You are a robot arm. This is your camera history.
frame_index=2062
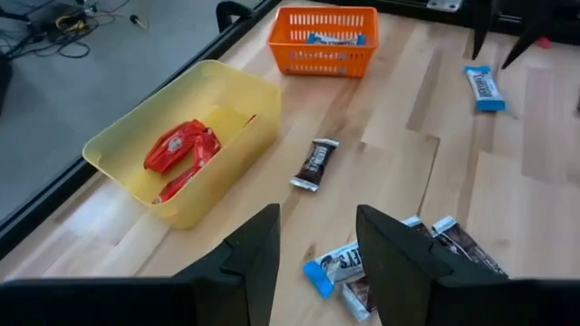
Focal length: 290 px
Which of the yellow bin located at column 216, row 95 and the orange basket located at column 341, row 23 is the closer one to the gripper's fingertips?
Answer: the yellow bin
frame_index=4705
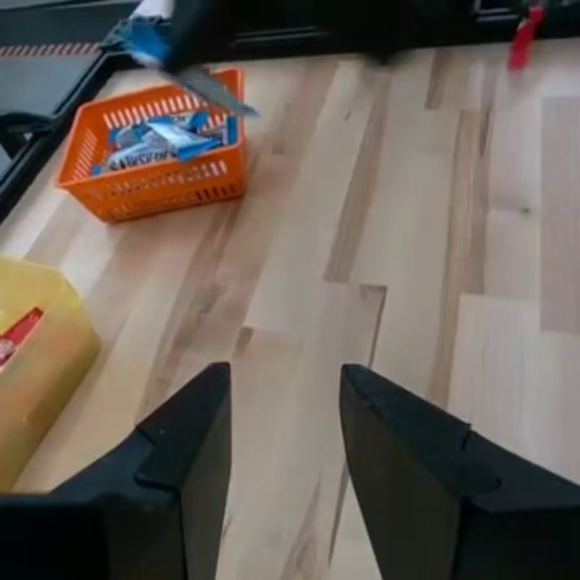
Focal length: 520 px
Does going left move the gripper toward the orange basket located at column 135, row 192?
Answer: yes
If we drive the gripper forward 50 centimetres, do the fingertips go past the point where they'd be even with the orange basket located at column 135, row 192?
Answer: yes
